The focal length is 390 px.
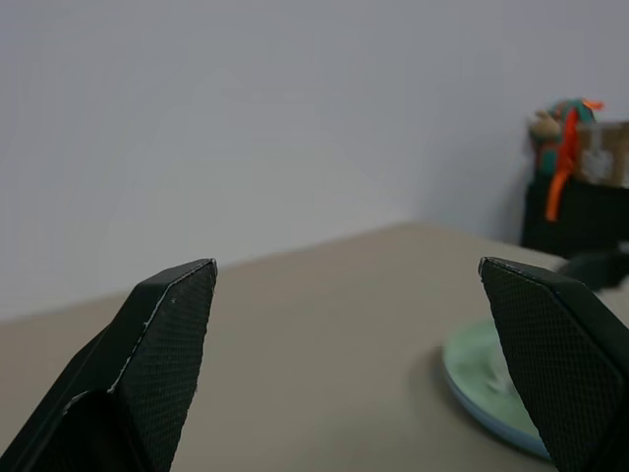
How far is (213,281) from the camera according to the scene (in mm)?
106

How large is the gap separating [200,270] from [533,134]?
1366 mm

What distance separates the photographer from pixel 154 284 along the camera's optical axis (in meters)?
0.08

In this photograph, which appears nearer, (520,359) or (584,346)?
(584,346)

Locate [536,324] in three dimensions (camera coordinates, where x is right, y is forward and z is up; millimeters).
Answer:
(45, 78, -18)

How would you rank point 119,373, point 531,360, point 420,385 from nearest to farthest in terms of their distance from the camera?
1. point 119,373
2. point 531,360
3. point 420,385

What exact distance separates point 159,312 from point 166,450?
1.02 inches

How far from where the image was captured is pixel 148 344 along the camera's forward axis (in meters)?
0.07

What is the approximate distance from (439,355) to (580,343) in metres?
0.39

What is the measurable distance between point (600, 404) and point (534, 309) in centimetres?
2.1

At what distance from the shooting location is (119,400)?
5.7 centimetres

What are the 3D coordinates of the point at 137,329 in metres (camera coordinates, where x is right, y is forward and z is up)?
(-0.030, 0.064, -0.015)

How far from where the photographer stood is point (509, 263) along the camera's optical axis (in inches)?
3.73

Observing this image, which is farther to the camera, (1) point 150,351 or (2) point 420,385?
(2) point 420,385

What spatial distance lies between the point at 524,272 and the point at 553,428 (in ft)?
0.10

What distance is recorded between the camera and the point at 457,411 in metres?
0.34

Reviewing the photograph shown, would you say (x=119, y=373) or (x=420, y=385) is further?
(x=420, y=385)

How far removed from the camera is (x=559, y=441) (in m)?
0.07

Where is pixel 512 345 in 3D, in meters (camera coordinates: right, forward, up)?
(0.045, 0.089, -0.025)

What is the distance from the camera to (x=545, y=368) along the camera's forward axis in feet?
0.25

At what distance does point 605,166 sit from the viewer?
3.596 feet

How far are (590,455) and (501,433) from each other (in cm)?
28.2

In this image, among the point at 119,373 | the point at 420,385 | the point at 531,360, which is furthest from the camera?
the point at 420,385
